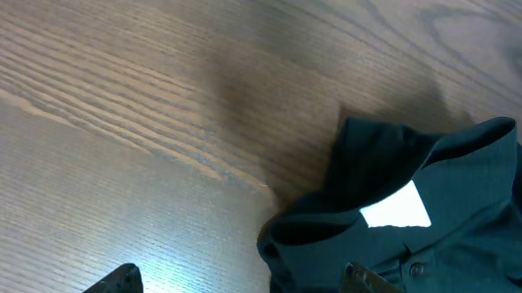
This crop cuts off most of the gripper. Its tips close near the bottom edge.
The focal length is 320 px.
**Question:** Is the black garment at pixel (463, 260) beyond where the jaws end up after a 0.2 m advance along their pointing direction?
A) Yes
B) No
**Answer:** B) No

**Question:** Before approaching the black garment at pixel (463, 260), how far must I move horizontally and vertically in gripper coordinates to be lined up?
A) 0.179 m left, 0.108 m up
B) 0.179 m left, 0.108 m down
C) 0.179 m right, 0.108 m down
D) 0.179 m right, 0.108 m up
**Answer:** C) 0.179 m right, 0.108 m down

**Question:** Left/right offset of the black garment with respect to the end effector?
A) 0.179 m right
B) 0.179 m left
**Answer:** A) 0.179 m right

